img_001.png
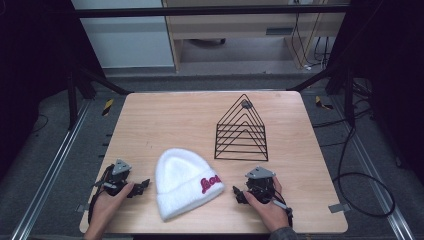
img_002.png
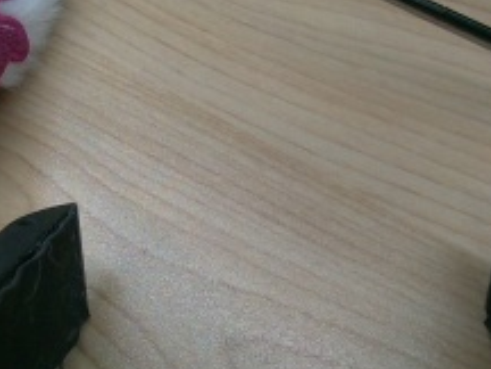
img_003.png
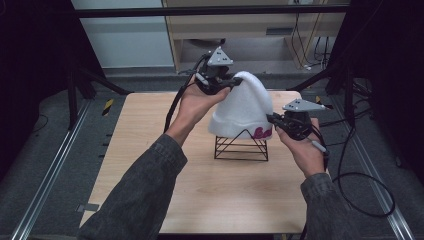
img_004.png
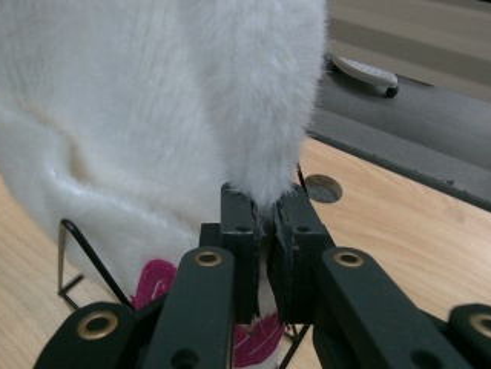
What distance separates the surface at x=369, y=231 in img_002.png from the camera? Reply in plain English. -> The camera is 0.108 m from the surface at x=369, y=231 in img_002.png.
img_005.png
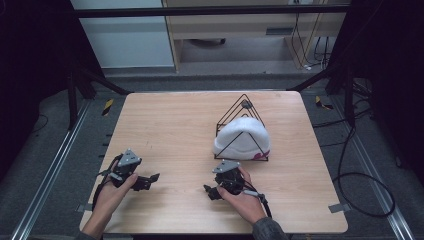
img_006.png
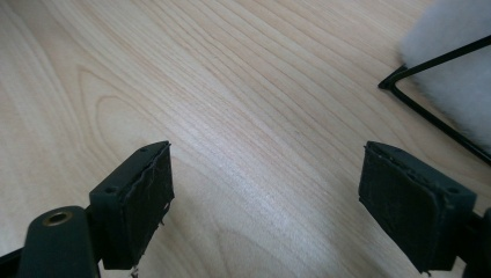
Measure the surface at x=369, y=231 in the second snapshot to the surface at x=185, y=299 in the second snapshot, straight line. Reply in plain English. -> Best guess: 0.042 m.
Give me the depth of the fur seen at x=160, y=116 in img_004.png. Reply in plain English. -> About 0.127 m.
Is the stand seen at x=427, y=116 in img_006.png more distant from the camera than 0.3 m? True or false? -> false
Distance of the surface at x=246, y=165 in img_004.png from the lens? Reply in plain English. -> I'd say 0.100 m.
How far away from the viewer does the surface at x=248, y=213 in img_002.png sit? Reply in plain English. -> Approximately 0.110 m.
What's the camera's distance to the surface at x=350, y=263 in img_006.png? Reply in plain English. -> Approximately 0.098 m.
